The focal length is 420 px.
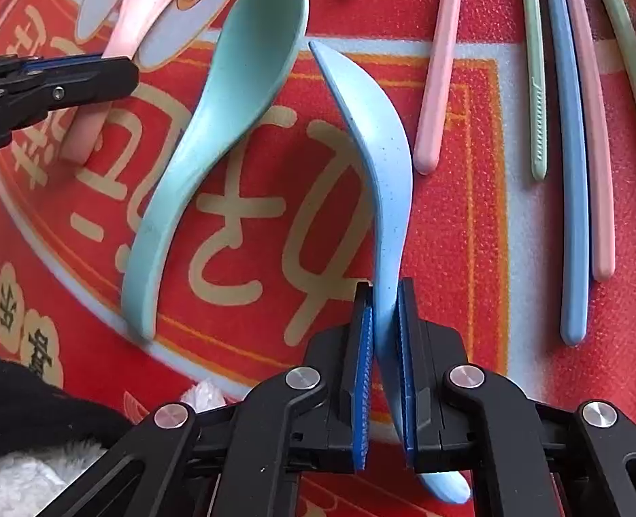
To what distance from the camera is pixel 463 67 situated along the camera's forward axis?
0.121m

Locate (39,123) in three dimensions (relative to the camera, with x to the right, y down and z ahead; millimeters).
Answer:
(-174, -72, 206)

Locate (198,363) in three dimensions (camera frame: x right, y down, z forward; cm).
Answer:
(-4.8, 4.2, 15.9)

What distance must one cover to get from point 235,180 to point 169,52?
75 mm

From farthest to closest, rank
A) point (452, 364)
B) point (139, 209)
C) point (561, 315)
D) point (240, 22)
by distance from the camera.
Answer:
point (139, 209)
point (240, 22)
point (561, 315)
point (452, 364)

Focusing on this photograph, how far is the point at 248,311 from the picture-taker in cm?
15.0

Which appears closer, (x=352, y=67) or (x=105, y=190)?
(x=352, y=67)

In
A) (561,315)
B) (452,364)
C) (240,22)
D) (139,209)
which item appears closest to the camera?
(452,364)

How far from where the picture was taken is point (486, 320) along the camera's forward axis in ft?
0.396

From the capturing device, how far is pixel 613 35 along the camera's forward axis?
0.101 meters

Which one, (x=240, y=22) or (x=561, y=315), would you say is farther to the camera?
(x=240, y=22)

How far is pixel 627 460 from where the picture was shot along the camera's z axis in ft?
0.166

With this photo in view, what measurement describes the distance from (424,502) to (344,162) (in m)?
0.122

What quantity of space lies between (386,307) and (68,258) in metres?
0.168

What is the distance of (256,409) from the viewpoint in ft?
0.252

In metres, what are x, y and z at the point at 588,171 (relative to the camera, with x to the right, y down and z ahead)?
(0.080, -0.024, 0.104)

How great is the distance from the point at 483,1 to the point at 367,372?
0.410 feet

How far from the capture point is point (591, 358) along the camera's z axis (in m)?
0.108

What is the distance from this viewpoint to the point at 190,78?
161mm

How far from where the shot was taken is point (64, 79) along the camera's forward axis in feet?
0.448

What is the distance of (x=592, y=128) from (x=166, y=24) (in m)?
0.185

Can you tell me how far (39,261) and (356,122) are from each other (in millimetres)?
203
